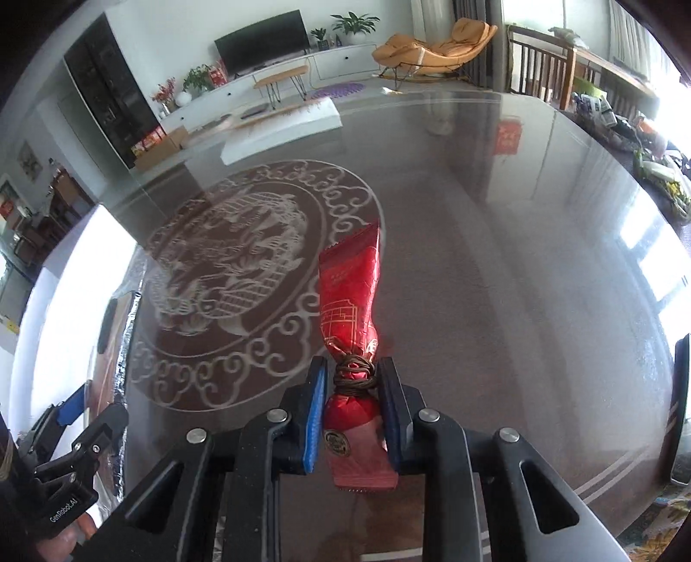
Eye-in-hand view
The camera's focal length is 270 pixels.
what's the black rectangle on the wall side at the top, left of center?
That's a flat-screen TV.

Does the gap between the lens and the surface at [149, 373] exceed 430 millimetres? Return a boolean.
false

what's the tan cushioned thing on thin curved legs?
It's a lounge chair, looks like a rocker.

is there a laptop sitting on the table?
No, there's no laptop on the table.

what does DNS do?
Translates domain names into IP addresses

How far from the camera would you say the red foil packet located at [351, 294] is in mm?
approximately 123 millimetres

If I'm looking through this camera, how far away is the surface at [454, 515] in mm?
approximately 41 millimetres

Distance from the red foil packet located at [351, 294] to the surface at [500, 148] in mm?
approximately 327 millimetres

